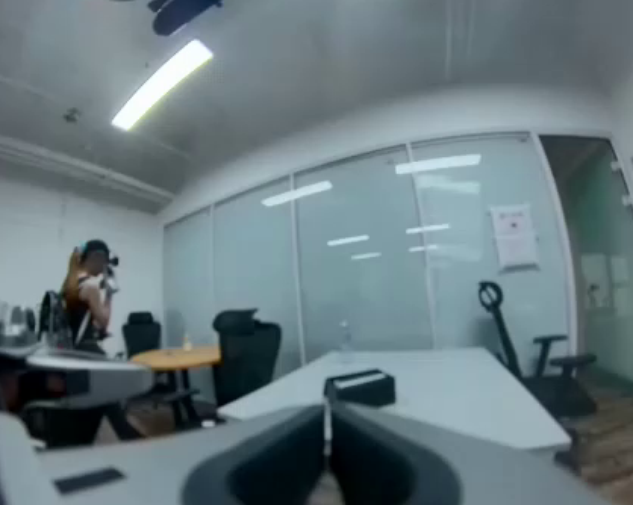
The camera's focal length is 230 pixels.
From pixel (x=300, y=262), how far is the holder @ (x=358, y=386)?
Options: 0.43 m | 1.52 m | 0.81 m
1.52 m
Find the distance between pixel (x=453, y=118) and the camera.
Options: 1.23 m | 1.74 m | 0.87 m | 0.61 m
1.74 m
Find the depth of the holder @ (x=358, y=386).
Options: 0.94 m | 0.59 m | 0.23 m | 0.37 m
0.59 m
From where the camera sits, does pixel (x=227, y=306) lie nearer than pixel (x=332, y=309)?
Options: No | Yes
No
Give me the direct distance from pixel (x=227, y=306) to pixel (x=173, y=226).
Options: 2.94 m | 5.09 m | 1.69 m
1.69 m
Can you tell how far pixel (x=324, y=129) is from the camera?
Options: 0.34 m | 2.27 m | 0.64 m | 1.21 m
2.27 m
